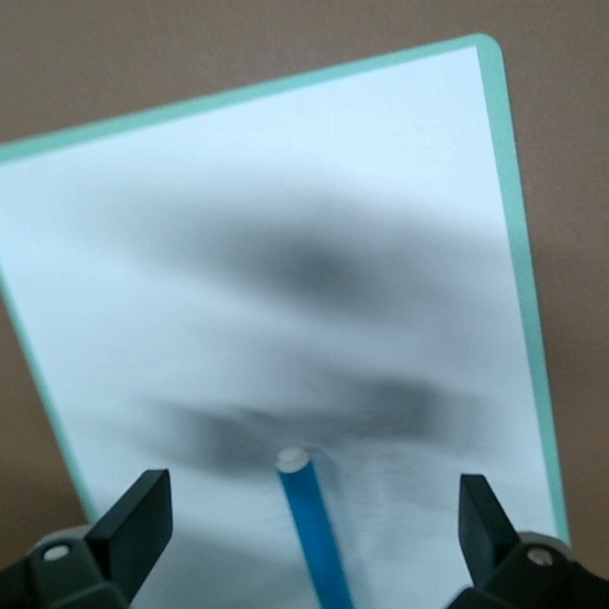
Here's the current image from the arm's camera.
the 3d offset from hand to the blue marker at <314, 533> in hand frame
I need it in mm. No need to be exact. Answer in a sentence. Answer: In the end effector's own frame, reaching the blue marker at <314, 533> takes a move of 6 mm to the left, 47 mm down and 48 mm forward.
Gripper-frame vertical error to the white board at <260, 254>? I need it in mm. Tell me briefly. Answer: It's 76 mm up.
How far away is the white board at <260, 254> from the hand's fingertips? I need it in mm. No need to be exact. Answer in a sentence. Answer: The white board at <260, 254> sits 96 mm from the gripper's fingertips.
